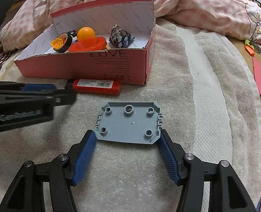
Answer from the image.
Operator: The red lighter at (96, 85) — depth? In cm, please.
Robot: 15.5 cm
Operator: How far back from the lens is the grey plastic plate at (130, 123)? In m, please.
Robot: 0.127 m
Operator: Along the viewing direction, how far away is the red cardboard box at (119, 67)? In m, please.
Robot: 0.145 m
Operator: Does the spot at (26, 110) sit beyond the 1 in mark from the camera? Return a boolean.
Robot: true
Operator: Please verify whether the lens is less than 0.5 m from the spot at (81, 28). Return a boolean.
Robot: true
